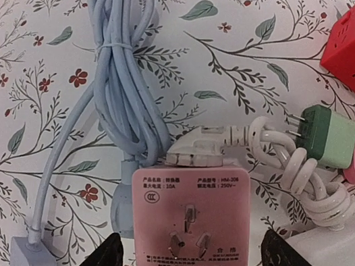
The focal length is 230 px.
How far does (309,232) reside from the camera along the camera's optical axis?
4.71 inches

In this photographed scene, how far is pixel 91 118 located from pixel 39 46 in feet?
0.32

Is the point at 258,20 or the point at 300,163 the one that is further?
the point at 258,20

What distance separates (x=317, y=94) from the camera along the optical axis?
174 millimetres

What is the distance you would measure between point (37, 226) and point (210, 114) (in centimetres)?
17.3

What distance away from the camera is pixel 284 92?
17.5 centimetres

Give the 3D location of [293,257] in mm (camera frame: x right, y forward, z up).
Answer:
(40, 66, -44)

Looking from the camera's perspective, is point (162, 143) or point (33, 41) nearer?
point (162, 143)

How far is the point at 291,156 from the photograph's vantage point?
0.389 feet

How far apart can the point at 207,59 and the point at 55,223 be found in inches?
7.46

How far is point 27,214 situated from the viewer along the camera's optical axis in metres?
0.17

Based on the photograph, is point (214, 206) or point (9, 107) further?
point (9, 107)

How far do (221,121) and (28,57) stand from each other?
0.19m

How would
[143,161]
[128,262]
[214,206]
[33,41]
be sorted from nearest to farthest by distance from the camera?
[214,206], [143,161], [128,262], [33,41]

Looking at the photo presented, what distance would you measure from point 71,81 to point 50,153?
0.209 ft

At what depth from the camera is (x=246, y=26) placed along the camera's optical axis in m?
0.18

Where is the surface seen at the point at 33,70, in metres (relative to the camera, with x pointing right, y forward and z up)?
(-0.137, 0.184, 0.058)

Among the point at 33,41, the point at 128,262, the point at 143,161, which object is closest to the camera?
the point at 143,161

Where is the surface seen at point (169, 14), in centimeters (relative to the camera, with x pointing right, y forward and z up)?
(-0.8, 18.4, 10.4)

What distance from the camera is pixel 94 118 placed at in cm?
17.7

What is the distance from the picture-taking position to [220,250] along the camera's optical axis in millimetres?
105

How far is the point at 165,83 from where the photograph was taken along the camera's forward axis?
17.8 centimetres
